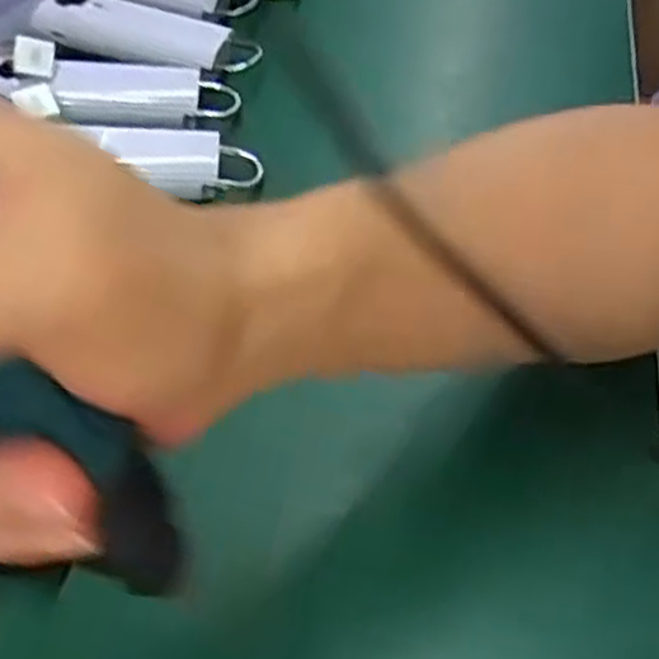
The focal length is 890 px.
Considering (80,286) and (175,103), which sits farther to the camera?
(175,103)

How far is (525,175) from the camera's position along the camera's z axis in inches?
11.68

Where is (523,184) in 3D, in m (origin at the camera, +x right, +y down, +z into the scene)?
(0.066, -0.049, 0.298)

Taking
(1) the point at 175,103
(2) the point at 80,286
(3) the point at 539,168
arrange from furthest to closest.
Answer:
(1) the point at 175,103, (3) the point at 539,168, (2) the point at 80,286

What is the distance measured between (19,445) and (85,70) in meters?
0.357

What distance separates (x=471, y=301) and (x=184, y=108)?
30.1 cm

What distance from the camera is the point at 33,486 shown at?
0.621 ft

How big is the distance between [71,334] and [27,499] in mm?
41

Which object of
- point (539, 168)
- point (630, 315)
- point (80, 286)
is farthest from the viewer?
point (630, 315)

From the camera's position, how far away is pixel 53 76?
487 mm

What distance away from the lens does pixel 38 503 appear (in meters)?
0.189

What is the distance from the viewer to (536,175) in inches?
11.69

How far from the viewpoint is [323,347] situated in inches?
9.87

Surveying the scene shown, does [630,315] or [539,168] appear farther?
[630,315]

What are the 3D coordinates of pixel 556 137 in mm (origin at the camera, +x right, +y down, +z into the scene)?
(77, -66, 298)

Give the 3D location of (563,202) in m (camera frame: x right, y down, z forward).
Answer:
(0.080, -0.044, 0.301)

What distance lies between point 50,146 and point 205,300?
0.151ft

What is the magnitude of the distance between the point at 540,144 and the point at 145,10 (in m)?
0.347

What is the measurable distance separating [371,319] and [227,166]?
10.20 inches

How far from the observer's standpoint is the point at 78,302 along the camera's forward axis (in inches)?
6.56

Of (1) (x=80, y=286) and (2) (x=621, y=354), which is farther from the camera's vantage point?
(2) (x=621, y=354)

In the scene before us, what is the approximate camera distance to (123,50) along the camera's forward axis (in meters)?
0.556

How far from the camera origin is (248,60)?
1.771 ft
